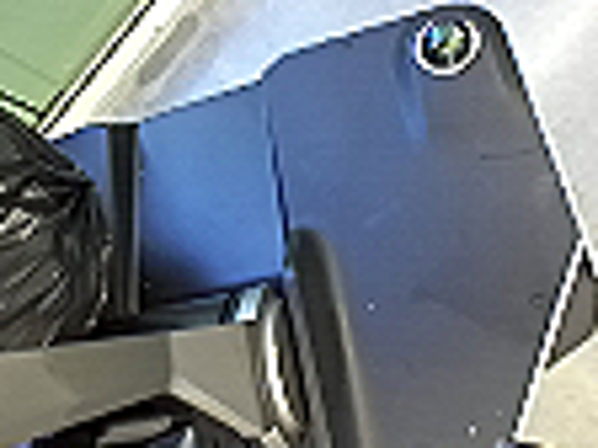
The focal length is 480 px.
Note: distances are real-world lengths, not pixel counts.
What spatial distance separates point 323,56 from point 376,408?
323 millimetres

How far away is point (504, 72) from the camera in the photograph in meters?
0.424

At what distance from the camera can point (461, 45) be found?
1.424 feet

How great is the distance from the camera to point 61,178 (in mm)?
333

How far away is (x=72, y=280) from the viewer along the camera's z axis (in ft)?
1.099

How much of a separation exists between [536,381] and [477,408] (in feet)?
0.152

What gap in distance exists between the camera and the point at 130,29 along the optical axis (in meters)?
0.878

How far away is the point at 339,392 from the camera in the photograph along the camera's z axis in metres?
0.373

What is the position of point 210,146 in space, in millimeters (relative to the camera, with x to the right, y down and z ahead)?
(-92, -80, 498)

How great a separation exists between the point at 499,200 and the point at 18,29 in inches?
29.56

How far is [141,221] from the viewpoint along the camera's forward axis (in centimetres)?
52.8

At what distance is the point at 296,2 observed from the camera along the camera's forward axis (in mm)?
795

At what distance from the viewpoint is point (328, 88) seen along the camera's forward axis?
46.0cm

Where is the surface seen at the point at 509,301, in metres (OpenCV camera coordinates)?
(0.161, 0.060, 0.375)

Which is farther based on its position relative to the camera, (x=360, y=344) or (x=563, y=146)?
(x=563, y=146)

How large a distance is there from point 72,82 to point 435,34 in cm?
71.1

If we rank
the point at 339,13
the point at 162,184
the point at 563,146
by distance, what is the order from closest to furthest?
the point at 162,184, the point at 563,146, the point at 339,13

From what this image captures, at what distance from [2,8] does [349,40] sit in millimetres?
564

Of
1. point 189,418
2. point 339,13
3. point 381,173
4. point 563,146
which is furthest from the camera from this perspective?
point 339,13

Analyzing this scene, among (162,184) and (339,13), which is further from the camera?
(339,13)

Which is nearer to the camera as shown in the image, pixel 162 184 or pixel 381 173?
pixel 381 173

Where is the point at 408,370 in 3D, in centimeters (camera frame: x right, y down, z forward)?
(8.4, 11.3, 37.3)

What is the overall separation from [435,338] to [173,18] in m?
0.741
